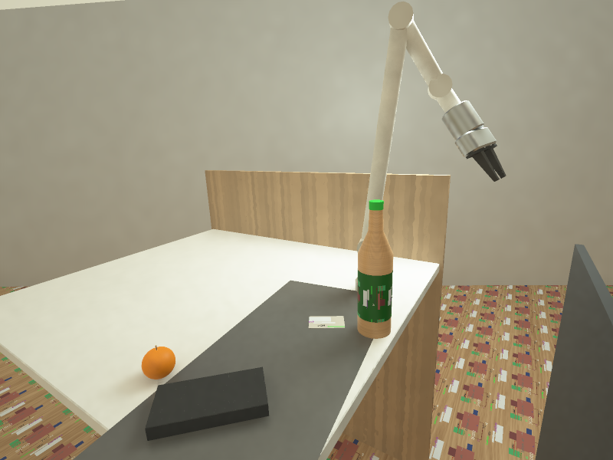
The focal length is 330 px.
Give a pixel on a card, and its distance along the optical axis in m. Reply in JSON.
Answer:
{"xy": [326, 322], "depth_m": 0.801}

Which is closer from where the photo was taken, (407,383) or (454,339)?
(407,383)

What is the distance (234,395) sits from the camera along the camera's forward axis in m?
0.547

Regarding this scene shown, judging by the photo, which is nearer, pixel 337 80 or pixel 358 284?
pixel 358 284

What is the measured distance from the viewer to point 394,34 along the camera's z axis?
75.8 centimetres

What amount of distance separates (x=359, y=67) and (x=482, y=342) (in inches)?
88.37

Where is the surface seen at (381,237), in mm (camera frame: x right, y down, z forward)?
(156, 15, 688)

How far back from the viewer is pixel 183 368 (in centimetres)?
65.7

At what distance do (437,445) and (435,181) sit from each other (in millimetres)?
1225

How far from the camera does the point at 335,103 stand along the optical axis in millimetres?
2745

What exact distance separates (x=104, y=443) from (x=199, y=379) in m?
0.155

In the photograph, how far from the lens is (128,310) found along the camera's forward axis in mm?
898

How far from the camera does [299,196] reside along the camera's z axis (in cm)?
138.7

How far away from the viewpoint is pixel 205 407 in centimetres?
52.6

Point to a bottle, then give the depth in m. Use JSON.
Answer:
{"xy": [375, 277], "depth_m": 0.692}

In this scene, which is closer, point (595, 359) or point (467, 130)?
point (595, 359)

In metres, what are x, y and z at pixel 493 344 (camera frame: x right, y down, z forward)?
(1.244, 0.764, 2.202)

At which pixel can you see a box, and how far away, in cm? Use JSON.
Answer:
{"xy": [207, 403], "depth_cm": 53.3}

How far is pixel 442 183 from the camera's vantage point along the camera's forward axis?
3.523ft

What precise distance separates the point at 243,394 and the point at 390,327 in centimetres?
35.6
